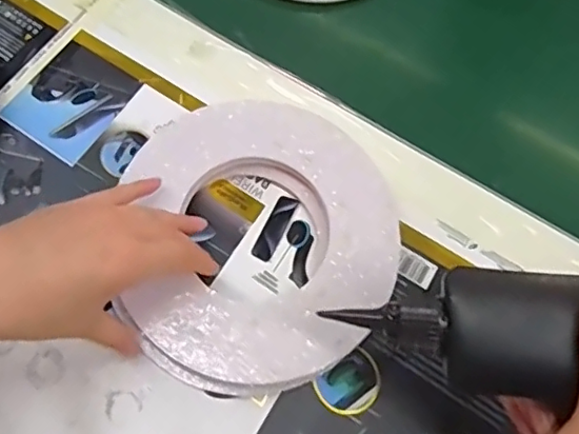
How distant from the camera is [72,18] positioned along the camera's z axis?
0.495 meters

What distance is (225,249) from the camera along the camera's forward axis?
44.4 cm

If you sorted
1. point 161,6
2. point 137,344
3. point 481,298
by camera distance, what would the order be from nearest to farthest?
1. point 481,298
2. point 137,344
3. point 161,6

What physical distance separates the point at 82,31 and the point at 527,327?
0.406m

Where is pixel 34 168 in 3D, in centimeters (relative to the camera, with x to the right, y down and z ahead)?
(-19.7, -3.8, 44.9)

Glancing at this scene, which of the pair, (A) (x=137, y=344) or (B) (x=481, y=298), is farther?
(A) (x=137, y=344)

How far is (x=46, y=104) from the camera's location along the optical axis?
18.46 inches

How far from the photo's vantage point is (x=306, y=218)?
1.500 ft

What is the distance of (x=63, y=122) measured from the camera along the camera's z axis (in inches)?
18.29

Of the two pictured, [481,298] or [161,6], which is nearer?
[481,298]

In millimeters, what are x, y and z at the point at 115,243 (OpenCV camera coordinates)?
(-98, 14, 335)

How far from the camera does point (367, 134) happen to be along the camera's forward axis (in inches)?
19.33

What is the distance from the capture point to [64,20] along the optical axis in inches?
19.42

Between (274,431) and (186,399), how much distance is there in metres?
0.059

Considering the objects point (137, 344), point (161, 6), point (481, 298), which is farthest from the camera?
point (161, 6)

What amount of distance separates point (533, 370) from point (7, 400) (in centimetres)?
30.8

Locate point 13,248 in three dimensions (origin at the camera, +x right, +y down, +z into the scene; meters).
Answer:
(-0.148, 0.016, 0.316)

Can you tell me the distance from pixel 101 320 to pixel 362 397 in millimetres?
179

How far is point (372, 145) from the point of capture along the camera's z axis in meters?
0.482

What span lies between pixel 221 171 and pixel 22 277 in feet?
0.569

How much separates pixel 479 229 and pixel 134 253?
0.258 meters

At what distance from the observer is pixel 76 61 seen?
481mm
